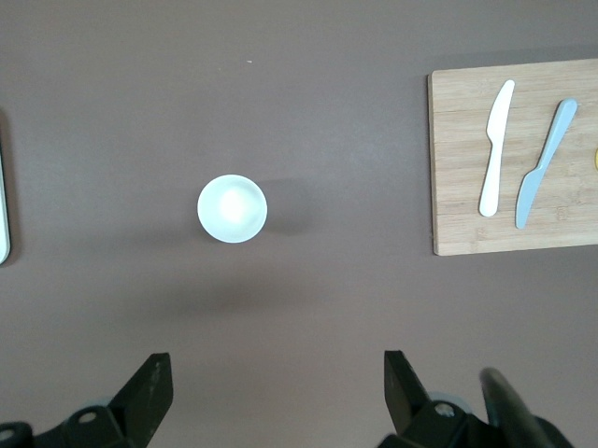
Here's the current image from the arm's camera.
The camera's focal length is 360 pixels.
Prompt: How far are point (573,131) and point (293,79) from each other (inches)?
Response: roughly 14.3 in

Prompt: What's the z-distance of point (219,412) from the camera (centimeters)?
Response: roughly 51.0 cm

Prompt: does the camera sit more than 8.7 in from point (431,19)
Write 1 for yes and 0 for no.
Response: 1

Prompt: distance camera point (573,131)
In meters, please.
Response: roughly 0.459 m

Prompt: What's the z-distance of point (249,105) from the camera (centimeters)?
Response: roughly 46.6 cm

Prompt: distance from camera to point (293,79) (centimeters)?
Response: roughly 46.3 cm

